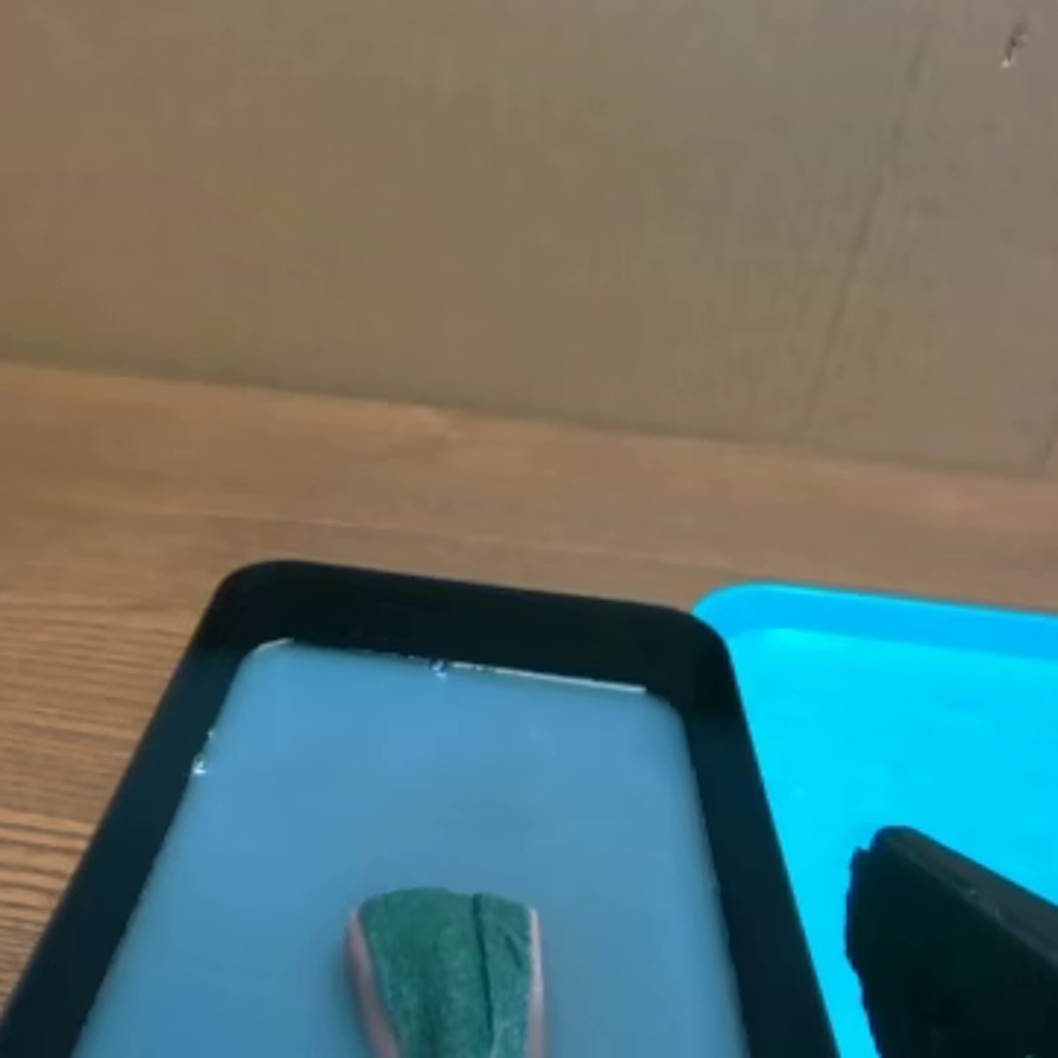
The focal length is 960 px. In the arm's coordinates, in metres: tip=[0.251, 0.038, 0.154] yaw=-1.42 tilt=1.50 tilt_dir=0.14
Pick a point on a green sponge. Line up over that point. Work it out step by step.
Green sponge: at (442, 944)
Where the gripper would land: below the picture
Offset right in the picture ≈ 0.023 m
Offset up in the picture ≈ 0.093 m
Picture right, in the arm's axes = (cos(yaw), sin(yaw)) = (cos(-1.42), sin(-1.42)) = (0.150, -0.989)
Picture up, in the arm's axes = (-sin(yaw), cos(yaw)) = (0.989, 0.150)
Move = offset right × picture right + offset up × picture up = 0.023 × (0.150, -0.989) + 0.093 × (0.989, 0.150) = (0.095, -0.009) m
Target = tip + move = (0.251, 0.038) + (0.095, -0.009) = (0.346, 0.029) m
Distance to move = √(0.095² + (-0.009)²) = 0.095 m
Already lined up (within 0.02 m)? 0.095 ≥ 0.02, so no
